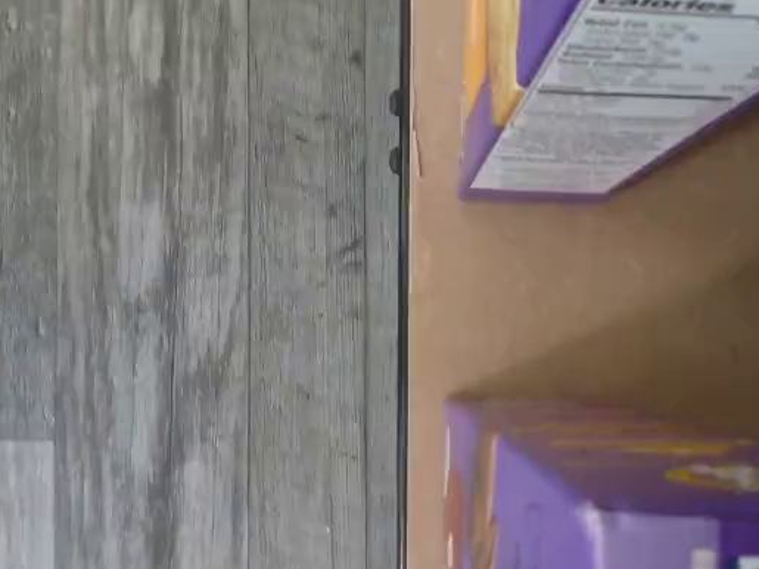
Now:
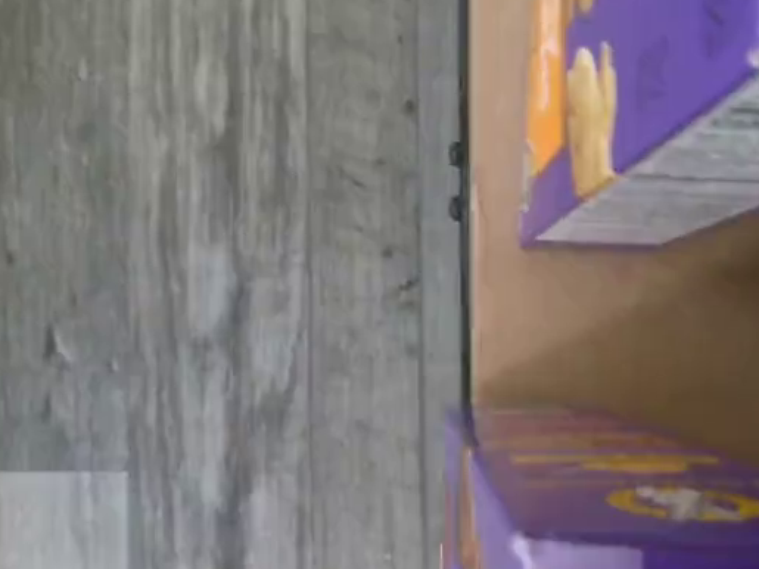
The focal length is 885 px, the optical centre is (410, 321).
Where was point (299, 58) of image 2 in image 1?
[239, 5]
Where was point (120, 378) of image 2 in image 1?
[47, 341]
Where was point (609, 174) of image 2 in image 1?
[517, 89]
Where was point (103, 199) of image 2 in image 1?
[31, 152]
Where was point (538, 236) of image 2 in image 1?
[473, 183]
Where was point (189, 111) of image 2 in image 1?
[122, 60]
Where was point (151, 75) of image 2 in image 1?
[82, 22]
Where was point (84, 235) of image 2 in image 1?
[10, 189]
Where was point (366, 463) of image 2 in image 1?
[306, 432]
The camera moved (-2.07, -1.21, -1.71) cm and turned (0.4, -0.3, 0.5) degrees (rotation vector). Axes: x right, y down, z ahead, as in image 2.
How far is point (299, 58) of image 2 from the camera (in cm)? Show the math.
Same point in image 1: (239, 5)
Lens distortion: small
Corrected for the turn = (239, 5) rotated by (-0.4, 0.3, -0.5) degrees = (242, 14)
Parallax in x = 242 - 299 = -57 px
Pixels from centre = 242 - 410 = -168 px
Depth = (focal length × move right - pixels from centre × move ahead) / parallax = (885 × (-2.07) - (-168) × (-1.71)) / (-57) = (-1831.95 - 287.28) / (-57) = -2119.23 / (-57) = 37.2 cm
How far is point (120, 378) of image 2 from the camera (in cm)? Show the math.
Same point in image 1: (47, 341)
Lens distortion: small
Corrected for the turn = (47, 341) rotated by (-0.4, 0.3, -0.5) degrees = (53, 350)
Parallax in x = 53 - 120 = -67 px
Pixels from centre = 53 - 410 = -357 px
Depth = (focal length × move right - pixels from centre × move ahead) / parallax = (885 × (-2.07) - (-357) × (-1.71)) / (-67) = (-1831.95 - 610.47) / (-67) = -2442.42 / (-67) = 36.5 cm
